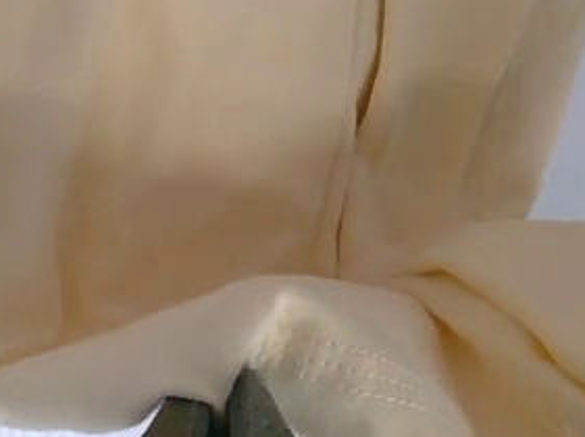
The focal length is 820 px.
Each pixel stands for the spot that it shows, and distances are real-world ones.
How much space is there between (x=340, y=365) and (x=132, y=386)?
1.66 inches

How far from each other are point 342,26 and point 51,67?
0.286 ft

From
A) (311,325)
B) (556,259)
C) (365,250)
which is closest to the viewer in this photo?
(311,325)

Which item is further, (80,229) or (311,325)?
(80,229)

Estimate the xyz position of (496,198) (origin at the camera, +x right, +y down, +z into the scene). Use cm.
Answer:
(7.4, -0.7, 31.0)

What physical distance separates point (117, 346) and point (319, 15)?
0.131 metres

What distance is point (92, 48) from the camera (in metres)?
0.214

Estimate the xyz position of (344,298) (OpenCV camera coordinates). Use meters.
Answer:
(0.010, 0.017, 0.170)

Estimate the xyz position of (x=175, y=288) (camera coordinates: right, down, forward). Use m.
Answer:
(-0.037, 0.022, 0.253)

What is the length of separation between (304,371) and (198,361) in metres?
0.028

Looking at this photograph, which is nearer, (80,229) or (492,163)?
(80,229)

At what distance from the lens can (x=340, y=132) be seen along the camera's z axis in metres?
0.262

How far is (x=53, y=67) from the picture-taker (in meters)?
0.208

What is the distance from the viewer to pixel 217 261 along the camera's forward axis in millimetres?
259

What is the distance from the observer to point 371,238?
28.2 centimetres

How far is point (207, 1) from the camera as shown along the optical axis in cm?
22.5

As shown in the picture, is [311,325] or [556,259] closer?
[311,325]

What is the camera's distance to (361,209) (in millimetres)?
279

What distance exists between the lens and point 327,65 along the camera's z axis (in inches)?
9.86

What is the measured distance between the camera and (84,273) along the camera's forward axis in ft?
0.781

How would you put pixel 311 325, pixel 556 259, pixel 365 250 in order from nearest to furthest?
pixel 311 325
pixel 556 259
pixel 365 250

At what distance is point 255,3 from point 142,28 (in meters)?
0.033

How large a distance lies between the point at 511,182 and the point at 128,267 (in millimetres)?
148
